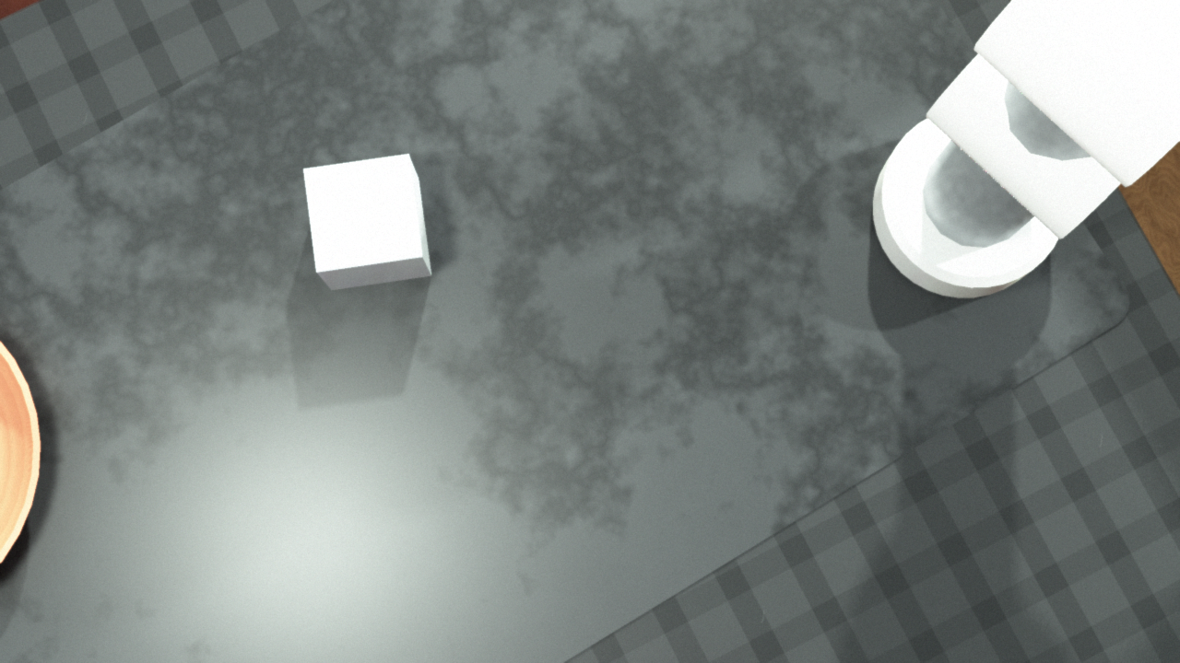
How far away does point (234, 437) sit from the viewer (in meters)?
0.80

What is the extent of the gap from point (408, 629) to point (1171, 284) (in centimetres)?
38.0

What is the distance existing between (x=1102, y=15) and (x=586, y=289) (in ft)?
1.04

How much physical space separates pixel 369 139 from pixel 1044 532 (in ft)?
1.17

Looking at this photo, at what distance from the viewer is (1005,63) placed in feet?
1.89

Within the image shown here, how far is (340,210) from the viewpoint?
77.0cm

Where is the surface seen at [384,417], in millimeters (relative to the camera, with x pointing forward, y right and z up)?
(803, -93, -39)

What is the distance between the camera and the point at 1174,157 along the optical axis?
1153 millimetres

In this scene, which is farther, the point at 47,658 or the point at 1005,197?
the point at 47,658

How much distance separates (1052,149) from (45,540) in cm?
46.8

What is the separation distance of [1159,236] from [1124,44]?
72.6 centimetres

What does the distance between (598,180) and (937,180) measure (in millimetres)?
158

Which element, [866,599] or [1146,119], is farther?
[866,599]

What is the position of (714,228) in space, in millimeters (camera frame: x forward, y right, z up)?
(816, 57, 47)

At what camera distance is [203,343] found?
80.8 cm

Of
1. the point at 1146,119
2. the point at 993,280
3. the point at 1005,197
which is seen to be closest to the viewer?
the point at 1146,119

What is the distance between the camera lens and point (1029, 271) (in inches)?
30.76

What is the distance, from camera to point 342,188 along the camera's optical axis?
2.532ft

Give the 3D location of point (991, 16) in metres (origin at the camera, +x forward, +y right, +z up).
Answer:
(0.833, 0.188, 0.148)

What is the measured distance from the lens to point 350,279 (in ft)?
2.60

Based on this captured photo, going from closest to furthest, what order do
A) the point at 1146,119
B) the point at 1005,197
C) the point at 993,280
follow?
the point at 1146,119 < the point at 1005,197 < the point at 993,280

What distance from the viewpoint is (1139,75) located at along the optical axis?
0.55 metres
